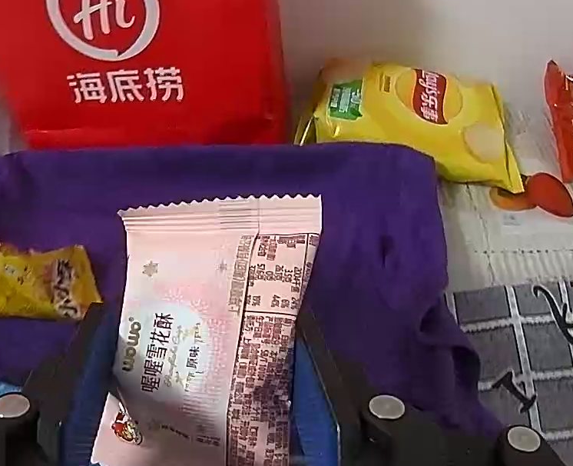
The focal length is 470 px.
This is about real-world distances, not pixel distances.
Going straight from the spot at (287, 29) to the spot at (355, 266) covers 0.230 metres.
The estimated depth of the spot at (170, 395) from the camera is 0.105 metres.
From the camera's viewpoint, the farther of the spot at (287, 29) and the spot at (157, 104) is the spot at (287, 29).
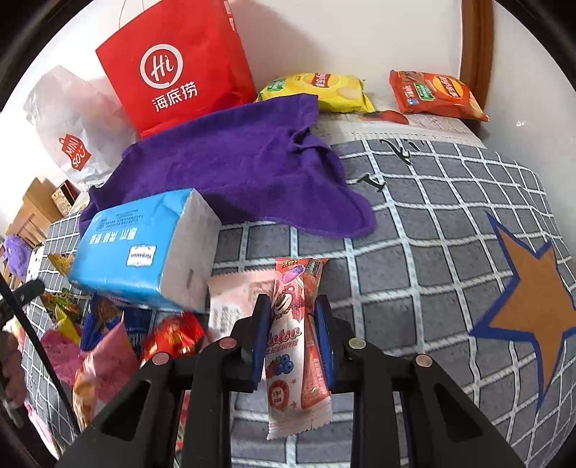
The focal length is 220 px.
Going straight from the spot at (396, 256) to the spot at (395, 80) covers 0.364 metres.
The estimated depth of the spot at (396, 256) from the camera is 0.149 metres.
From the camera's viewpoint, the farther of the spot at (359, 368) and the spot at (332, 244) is the spot at (332, 244).
